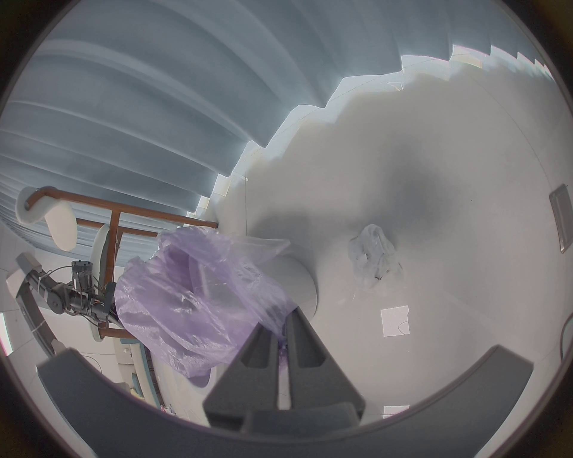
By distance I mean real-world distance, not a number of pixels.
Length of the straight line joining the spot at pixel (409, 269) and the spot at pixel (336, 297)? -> Roughly 5.5 inches
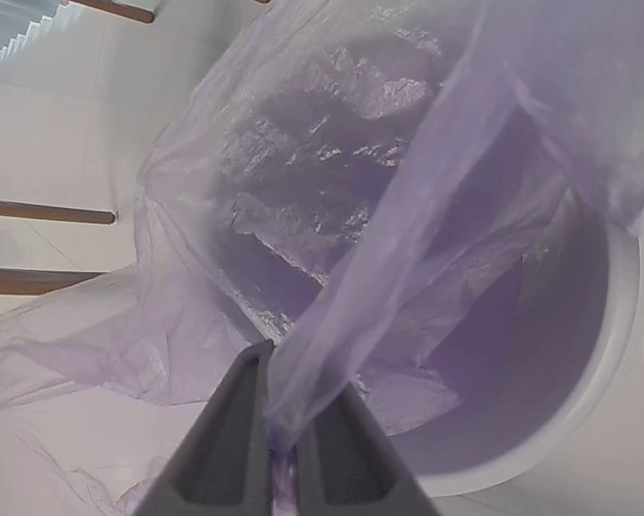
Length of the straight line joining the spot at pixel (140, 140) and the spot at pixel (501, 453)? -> Roughly 29.8 inches
